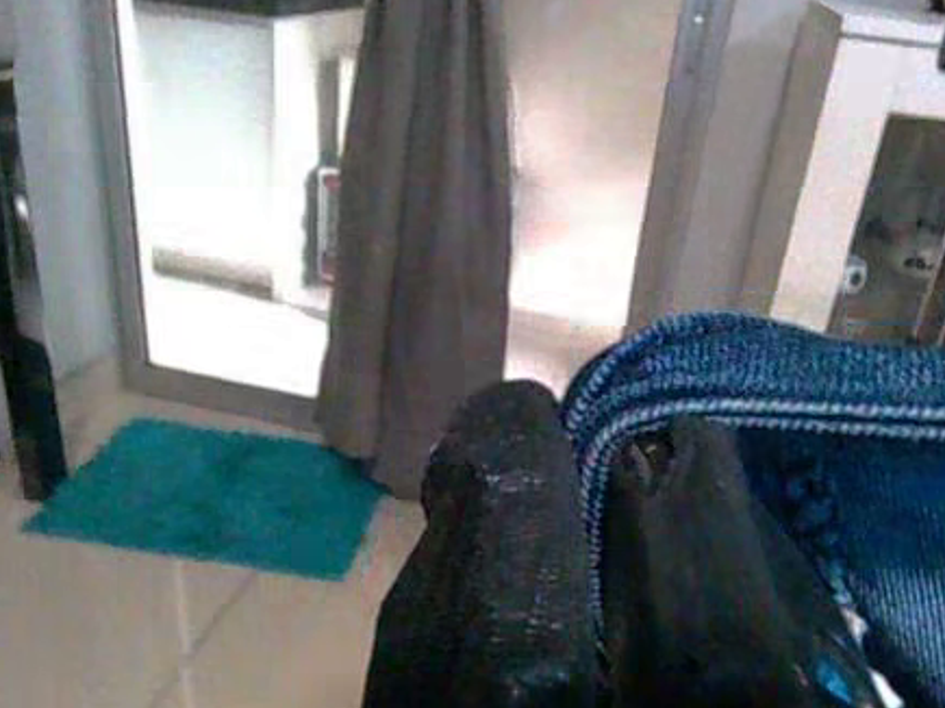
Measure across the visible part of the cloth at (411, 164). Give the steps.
Actual size ≈ 22.4 cm
Edges: (345, 158), (509, 175)
Size in pixels = sqrt((509 - 345)^2 + (175 - 158)^2) = 165 px
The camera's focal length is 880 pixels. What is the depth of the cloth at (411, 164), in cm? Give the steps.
Distance from the camera = focal length * actual size / size in pixels = 880 * 22.4 / 165 = 119.5 cm
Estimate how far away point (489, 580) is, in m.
0.062
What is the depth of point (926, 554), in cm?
10.3
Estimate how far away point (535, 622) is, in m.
0.059
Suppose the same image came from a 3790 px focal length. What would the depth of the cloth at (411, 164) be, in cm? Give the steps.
Distance from the camera = focal length * actual size / size in pixels = 3790 * 22.4 / 165 = 514.5 cm
